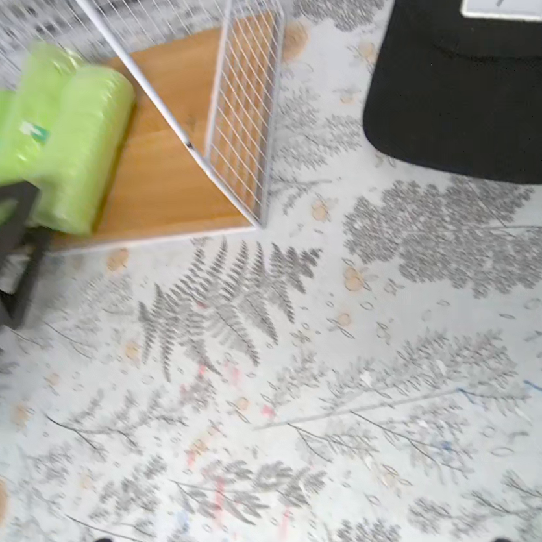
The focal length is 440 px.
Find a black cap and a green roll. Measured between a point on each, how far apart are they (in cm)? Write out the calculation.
Black cap: pixel (495, 98), depth ≈ 27.3 cm
Green roll: pixel (71, 172), depth ≈ 36.1 cm
Gap in the image plane ≈ 31.2 cm
Depth gap = 36.1 - 27.3 = 8.8 cm
Total distance = √(gap in the image plane² + depth gap²) = √(31.2² + 8.8²) = 32.4 cm
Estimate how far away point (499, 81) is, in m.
0.275
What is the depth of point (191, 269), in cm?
34.9
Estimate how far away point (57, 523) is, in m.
0.325
